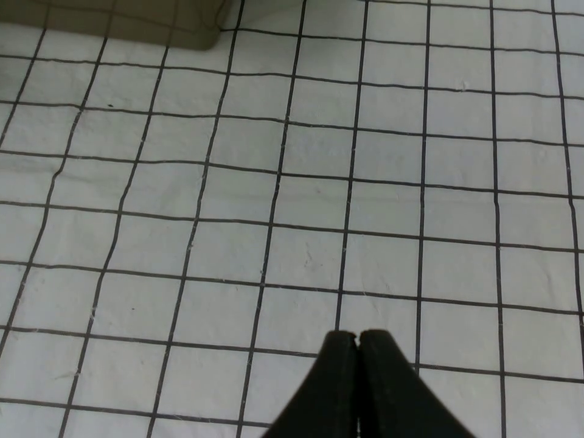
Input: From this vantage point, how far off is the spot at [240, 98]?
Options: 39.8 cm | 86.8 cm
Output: 39.8 cm
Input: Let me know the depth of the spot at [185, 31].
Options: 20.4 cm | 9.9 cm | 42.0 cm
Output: 42.0 cm
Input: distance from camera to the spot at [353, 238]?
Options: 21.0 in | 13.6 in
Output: 13.6 in
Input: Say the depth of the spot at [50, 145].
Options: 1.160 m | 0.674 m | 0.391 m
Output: 0.391 m
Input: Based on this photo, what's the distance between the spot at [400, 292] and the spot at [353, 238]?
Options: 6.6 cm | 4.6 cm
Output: 4.6 cm
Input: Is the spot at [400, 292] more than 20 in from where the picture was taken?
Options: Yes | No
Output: No
